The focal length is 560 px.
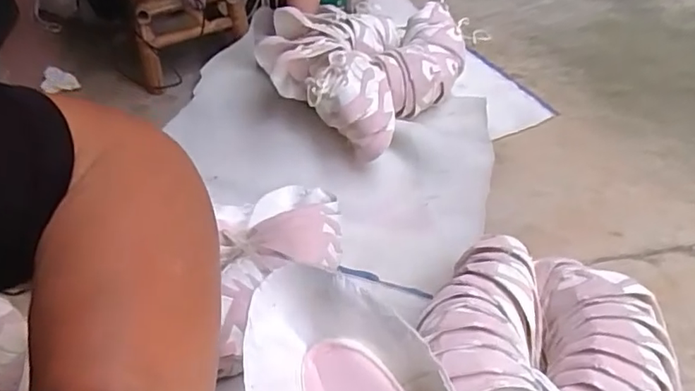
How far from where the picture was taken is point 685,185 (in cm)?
116.1

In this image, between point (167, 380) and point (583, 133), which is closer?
point (167, 380)

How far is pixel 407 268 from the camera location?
3.422ft

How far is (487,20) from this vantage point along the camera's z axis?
6.085 ft

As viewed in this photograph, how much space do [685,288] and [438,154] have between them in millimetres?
508

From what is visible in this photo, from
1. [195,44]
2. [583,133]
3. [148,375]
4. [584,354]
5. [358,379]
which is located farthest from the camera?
[195,44]

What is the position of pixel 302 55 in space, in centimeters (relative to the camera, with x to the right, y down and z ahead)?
(-9.8, -29.9, 120.9)

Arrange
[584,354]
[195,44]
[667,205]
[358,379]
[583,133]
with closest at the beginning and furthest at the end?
[358,379] < [584,354] < [667,205] < [583,133] < [195,44]

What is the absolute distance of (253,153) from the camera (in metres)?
1.294

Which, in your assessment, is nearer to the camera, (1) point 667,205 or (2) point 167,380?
(2) point 167,380

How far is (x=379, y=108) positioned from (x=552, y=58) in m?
0.667

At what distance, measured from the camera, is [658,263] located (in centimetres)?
102.1

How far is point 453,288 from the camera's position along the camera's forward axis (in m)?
0.816

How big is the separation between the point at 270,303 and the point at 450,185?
72.7 cm

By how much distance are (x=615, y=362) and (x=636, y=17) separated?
4.808 ft

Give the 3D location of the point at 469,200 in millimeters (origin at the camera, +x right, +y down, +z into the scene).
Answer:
(239, 11, 1115)

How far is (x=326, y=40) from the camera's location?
48.92 inches

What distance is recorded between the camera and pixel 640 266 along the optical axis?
101.4 cm

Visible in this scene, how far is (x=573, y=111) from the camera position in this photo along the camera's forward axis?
138.4 centimetres

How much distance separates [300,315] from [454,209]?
690 millimetres

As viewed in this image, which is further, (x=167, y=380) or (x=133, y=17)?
(x=133, y=17)

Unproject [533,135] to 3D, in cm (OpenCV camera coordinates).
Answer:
(43.1, -13.9, 132.1)
